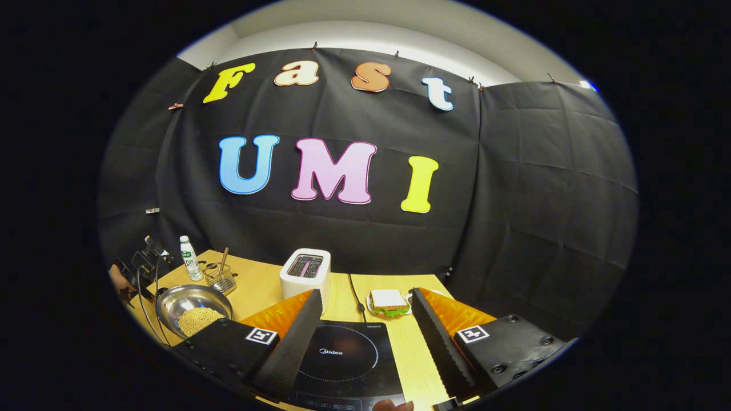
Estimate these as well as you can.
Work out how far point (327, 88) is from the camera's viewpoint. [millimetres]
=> 746 millimetres.
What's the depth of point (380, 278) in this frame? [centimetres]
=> 73.8 centimetres.
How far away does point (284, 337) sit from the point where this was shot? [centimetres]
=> 6.7 centimetres.
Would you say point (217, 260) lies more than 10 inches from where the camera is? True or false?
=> True.
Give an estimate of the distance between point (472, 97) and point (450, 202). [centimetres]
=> 88.2 centimetres.
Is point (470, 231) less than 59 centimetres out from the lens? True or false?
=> False.
